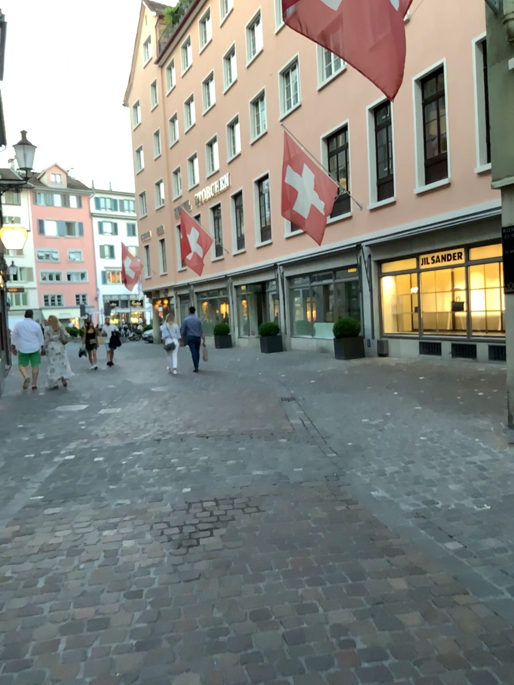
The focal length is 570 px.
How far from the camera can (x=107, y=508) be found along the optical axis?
4023 millimetres

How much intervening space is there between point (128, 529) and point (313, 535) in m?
1.15

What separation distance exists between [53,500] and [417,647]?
2.96m

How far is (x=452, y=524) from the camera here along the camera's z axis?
3467 mm

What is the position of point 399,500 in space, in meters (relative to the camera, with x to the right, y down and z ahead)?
(0.98, 1.14, 3.94)

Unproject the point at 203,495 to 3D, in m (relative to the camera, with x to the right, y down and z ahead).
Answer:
(-0.39, 1.18, 4.23)

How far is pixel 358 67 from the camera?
4746 mm

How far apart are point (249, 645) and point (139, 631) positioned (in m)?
0.49

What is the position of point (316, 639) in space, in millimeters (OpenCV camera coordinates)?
(239, 1214, 2291)

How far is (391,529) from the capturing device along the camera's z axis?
11.3 ft

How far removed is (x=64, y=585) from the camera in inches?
114

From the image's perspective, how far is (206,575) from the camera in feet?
9.53

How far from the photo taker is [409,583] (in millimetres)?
2742

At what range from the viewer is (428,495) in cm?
402

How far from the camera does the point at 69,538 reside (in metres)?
3.52
